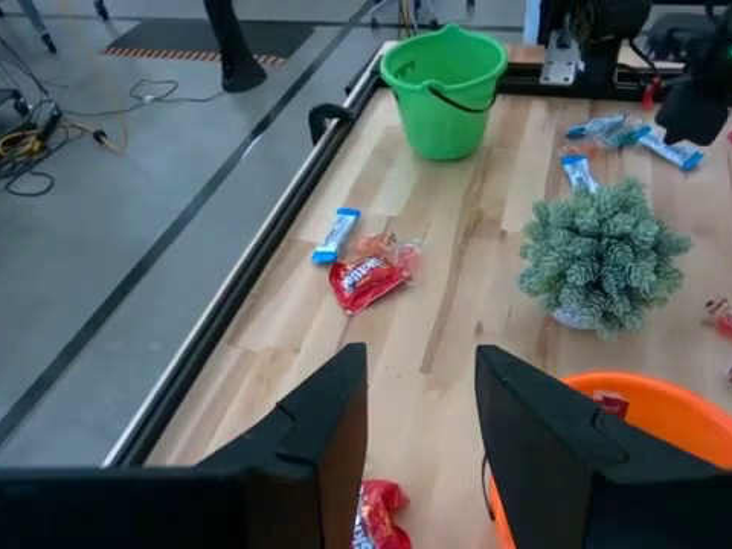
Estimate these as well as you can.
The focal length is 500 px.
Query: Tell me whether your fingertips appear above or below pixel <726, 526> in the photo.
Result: Above.
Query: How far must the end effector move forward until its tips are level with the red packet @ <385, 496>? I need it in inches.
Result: 8.7 inches.
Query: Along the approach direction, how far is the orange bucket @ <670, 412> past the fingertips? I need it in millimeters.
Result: 178 millimeters.
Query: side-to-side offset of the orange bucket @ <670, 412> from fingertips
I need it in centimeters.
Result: Right 18.2 centimeters.
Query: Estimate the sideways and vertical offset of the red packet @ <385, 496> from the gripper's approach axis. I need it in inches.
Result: Left 0.2 inches, then down 9.8 inches.
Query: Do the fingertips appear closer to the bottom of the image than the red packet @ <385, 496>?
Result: No.
